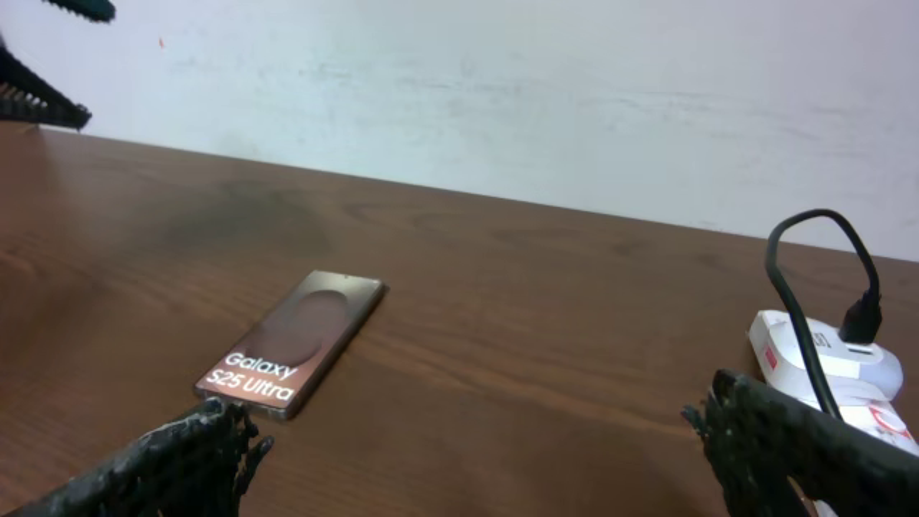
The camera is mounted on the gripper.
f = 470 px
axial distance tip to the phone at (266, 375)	0.19 meters.
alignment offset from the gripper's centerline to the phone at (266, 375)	Left 0.13 meters, down 0.14 meters.
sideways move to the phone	Left 0.13 meters.
